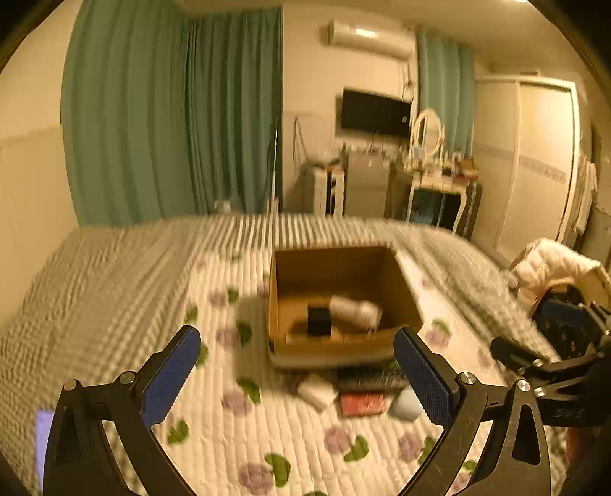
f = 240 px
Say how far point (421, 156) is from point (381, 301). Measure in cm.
~224.9 centimeters

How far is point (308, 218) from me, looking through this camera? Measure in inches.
About 28.8 inches from the camera.

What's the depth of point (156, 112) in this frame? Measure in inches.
48.7 inches.

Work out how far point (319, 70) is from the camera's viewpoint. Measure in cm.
Roughly 169.5 centimeters from the viewpoint.

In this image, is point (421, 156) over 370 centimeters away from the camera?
No

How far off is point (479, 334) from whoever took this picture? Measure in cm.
34.1 centimeters or so.

